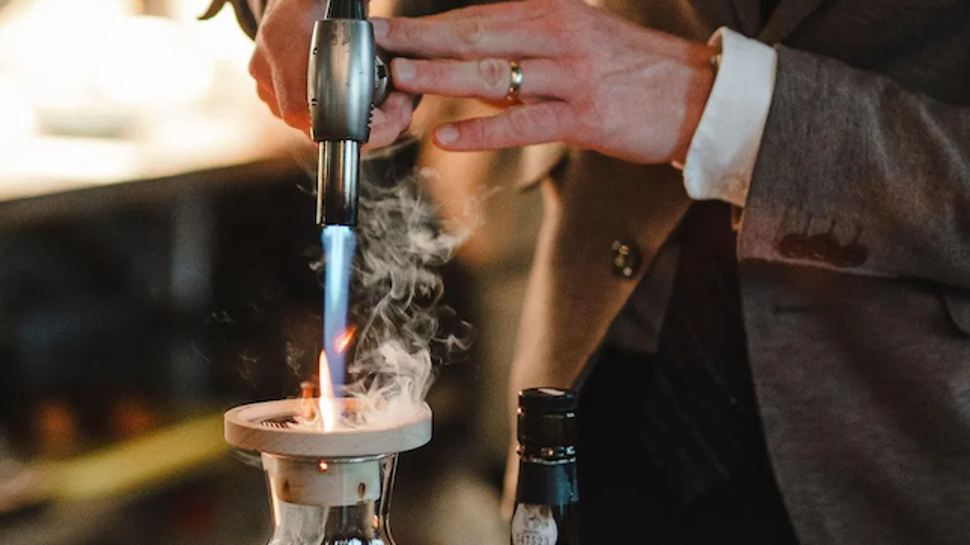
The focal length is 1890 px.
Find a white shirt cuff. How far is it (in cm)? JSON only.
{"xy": [731, 119], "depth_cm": 104.9}
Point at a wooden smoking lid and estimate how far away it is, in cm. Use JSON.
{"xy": [320, 441], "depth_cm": 85.4}
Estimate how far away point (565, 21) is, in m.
1.039
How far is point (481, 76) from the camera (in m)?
1.021
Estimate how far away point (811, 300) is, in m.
1.130
